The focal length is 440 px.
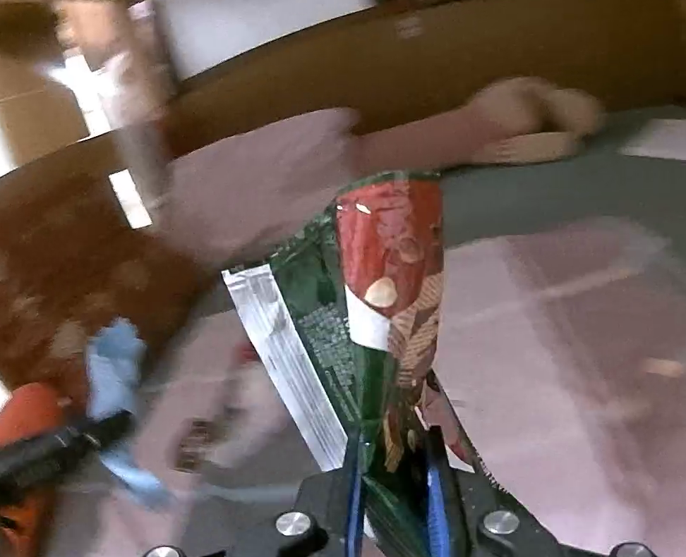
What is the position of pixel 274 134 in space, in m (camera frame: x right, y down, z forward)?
(-0.189, -0.391, 1.125)

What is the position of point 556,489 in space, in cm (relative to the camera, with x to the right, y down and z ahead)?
(16.3, 16.1, 27.7)

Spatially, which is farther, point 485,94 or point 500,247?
point 485,94

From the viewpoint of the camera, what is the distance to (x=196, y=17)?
1.333 meters

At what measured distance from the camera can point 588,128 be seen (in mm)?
976

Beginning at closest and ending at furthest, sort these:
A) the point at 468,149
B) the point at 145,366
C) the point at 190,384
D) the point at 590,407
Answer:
the point at 590,407
the point at 190,384
the point at 145,366
the point at 468,149

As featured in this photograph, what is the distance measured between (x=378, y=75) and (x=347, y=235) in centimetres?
139.6

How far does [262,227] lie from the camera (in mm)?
943

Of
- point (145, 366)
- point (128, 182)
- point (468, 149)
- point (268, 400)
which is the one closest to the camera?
point (268, 400)

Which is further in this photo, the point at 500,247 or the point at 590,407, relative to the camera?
the point at 500,247

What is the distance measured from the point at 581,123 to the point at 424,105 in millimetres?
540

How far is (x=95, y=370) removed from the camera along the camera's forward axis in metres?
0.263

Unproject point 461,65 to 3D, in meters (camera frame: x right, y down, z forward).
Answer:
(0.362, -0.714, 1.273)

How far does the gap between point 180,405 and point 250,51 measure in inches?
50.51

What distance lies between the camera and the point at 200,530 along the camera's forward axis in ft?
1.190

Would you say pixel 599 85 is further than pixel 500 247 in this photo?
Yes

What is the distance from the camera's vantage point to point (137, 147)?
1.182 metres

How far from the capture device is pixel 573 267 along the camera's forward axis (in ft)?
1.716

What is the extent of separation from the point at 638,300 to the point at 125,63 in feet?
5.336

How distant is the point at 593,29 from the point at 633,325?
1.306m

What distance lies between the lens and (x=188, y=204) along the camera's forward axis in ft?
3.323

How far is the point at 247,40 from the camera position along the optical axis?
1.368m

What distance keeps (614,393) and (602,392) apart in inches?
0.47
